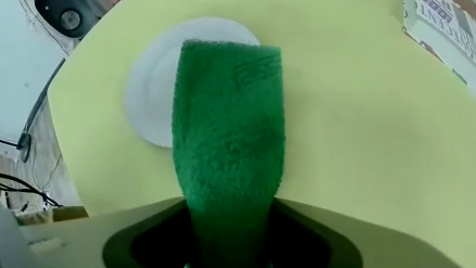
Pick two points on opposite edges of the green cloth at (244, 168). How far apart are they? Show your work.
Actual size ≈ 5.0 cm
Opposite edges: (176, 168), (282, 168)
Size in pixels = 282 − 176 = 106 px
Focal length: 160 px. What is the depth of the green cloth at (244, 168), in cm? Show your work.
Depth = focal length × actual size / size in pixels = 160 × 5.0 / 106 = 7.5 cm
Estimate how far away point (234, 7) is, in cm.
19.5
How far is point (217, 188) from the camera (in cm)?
7.0
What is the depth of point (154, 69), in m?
0.175
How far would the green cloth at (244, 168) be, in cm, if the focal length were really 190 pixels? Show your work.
Depth = focal length × actual size / size in pixels = 190 × 5.0 / 106 = 9.0 cm
